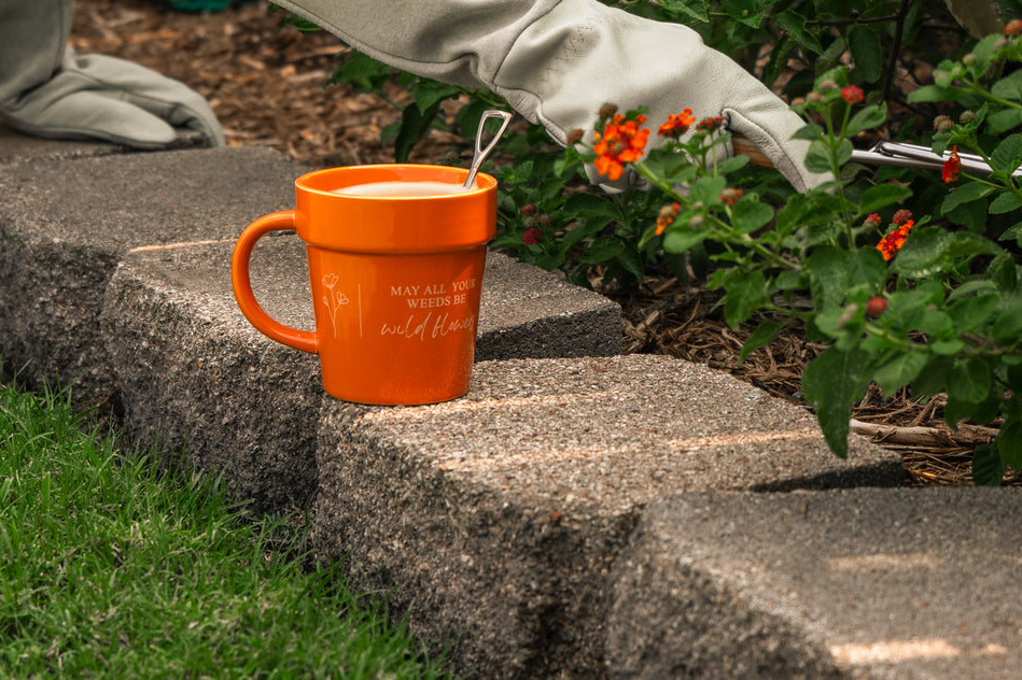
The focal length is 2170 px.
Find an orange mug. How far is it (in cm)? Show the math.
Pixel: (383, 278)
Edges: (380, 166), (393, 405)
Size in the image = √((393 − 380)² + (405 − 166)²) = 239 px
True size ≈ 11.6 cm
Depth = focal length × true size / size in the image = 2170 × 11.6 / 239 = 105.3 cm
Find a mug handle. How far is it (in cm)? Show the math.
Pixel: (251, 298)
Edges: (252, 222), (279, 341)
Size in the image = √((279 − 252)² + (341 − 222)²) = 122 px
True size ≈ 6.2 cm
Depth = focal length × true size / size in the image = 2170 × 6.2 / 122 = 110.3 cm
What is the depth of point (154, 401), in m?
1.260
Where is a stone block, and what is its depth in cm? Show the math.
Pixel: (271, 380)
Edges: (117, 376), (617, 314)
Size in the image = √((617 − 117)² + (376 − 314)²) = 504 px
True size ≈ 28.0 cm
Depth = focal length × true size / size in the image = 2170 × 28.0 / 504 = 120.6 cm
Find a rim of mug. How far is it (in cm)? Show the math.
Pixel: (397, 166)
Edges: (294, 180), (499, 181)
Size in the image = √((499 − 294)² + (181 − 180)²) = 205 px
True size ≈ 9.9 cm
Depth = focal length × true size / size in the image = 2170 × 9.9 / 205 = 104.8 cm
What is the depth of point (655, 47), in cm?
107.5
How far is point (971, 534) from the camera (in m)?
0.961
